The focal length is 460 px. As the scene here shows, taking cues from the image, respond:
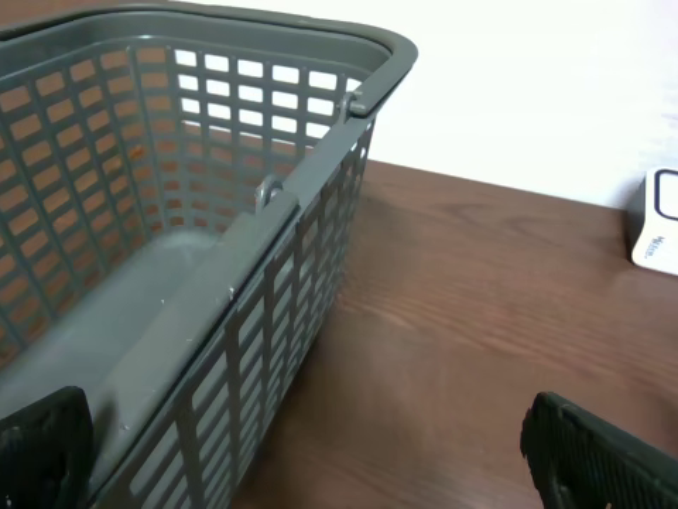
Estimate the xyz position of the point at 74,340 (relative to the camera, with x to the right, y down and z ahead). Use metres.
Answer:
(-0.252, 0.081, 0.415)

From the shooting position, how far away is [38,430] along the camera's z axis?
0.258 feet

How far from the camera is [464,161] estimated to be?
0.729 metres

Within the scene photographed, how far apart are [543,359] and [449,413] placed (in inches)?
4.85

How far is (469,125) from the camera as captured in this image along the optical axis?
0.694 m

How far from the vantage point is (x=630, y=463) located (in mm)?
70

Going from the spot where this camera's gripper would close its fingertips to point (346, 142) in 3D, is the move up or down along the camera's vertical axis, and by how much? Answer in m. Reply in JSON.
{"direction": "up", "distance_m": 0.085}

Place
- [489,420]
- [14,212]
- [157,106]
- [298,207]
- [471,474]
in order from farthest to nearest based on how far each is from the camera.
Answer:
[157,106]
[489,420]
[471,474]
[14,212]
[298,207]

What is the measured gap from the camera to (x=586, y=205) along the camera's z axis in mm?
698

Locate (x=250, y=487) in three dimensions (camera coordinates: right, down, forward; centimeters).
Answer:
(-6.9, 18.1, 35.2)

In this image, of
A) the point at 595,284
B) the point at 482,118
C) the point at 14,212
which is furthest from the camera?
the point at 482,118

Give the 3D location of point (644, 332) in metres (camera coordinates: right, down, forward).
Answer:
(0.325, 0.084, 0.513)

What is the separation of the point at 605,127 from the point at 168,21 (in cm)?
56.5

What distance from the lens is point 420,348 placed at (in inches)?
18.60

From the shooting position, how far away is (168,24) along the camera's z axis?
1.366ft

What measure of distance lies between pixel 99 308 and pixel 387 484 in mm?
318

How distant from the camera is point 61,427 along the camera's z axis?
8.7 cm

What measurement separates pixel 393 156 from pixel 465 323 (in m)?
0.350

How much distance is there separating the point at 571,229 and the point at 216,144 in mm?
485

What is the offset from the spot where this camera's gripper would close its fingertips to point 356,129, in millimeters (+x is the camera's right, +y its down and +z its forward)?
(17, -94, 128)

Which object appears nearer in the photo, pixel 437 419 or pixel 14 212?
pixel 14 212

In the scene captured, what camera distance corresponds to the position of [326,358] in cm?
45.3

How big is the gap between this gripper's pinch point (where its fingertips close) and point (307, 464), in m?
0.309

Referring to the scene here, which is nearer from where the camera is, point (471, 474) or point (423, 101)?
point (471, 474)

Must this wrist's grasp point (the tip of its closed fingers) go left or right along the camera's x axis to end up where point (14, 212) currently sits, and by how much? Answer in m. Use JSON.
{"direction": "left", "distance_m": 0.249}

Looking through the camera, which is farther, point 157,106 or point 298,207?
point 157,106

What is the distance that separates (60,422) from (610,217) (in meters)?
0.743
